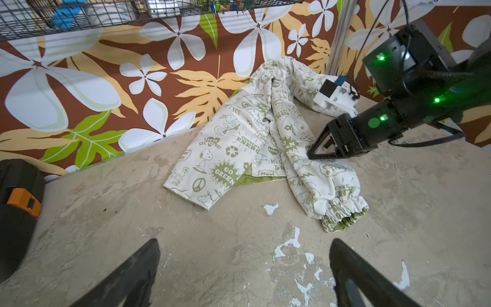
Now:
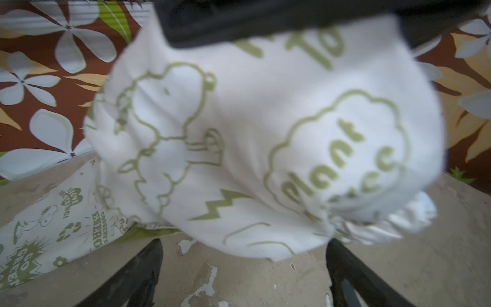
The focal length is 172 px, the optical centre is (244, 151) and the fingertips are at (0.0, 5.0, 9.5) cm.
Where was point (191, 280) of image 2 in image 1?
[280, 234]
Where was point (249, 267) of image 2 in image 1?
[328, 231]
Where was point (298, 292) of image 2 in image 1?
[374, 255]
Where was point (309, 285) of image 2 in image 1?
[385, 251]
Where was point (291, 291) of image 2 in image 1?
[368, 254]
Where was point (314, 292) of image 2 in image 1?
[390, 258]
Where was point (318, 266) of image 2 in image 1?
[392, 238]
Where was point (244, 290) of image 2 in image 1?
[325, 247]
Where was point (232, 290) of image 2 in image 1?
[315, 246]
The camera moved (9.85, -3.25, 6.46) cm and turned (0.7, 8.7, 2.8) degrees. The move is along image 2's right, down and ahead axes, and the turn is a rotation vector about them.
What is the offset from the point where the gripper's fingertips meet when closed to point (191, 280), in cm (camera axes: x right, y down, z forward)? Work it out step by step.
In image 1: (280, 234)
Lens distortion: small
With the camera's turn undone = (280, 234) rotated by (-0.7, -8.7, -2.8) degrees = (257, 234)
Disparity in x = 257 - 191 = 66 px
Pixels from centre = 257 - 244 = 13 px
Depth = (focal length * move right - pixels from centre * move ahead) / disparity = (172 * 9.85 - 13 * 6.46) / 66 = (1694.2 - 83.98) / 66 = 1610.22 / 66 = 24.4 cm
Right of the camera ≈ -7.5 cm
Down from the camera ≈ 17.1 cm
Offset = (right, down, depth) - fingertips = (-7.5, 17.1, 24.4) - (0.0, 5.0, 9.5) = (-7.5, 12.1, 14.9) cm
Between the fingers? no
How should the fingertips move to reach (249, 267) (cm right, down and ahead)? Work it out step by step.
In image 1: (328, 231)
Lens distortion: small
With the camera's turn undone = (328, 231) rotated by (-0.7, -8.7, -2.8) degrees = (302, 225)
Disparity in x = 302 - 249 = 53 px
Pixels from centre = 302 - 244 = 58 px
Depth = (focal length * move right - pixels from centre * move ahead) / disparity = (172 * 9.85 - 58 * 6.46) / 53 = (1694.2 - 374.68) / 53 = 1319.52 / 53 = 24.9 cm
Right of the camera ≈ 0.8 cm
Down from the camera ≈ 15.7 cm
Offset = (right, down, depth) - fingertips = (0.8, 15.7, 24.9) - (0.0, 5.0, 9.5) = (0.8, 10.7, 15.4) cm
Between the fingers? no
